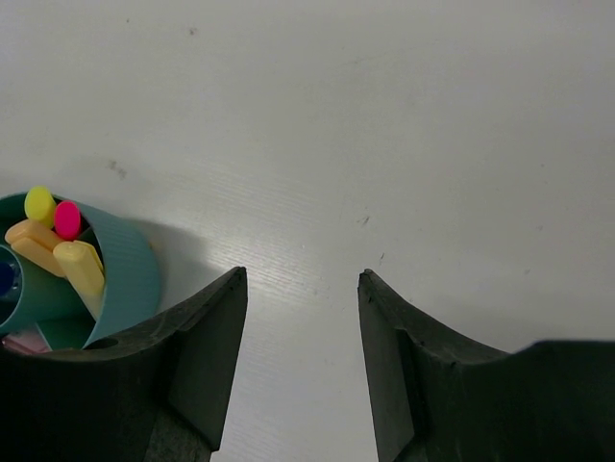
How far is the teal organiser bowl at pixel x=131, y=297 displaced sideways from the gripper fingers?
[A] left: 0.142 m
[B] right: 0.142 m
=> [A] left: 0.142 m
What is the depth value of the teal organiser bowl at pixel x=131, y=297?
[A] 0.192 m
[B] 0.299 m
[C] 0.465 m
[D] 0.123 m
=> [B] 0.299 m
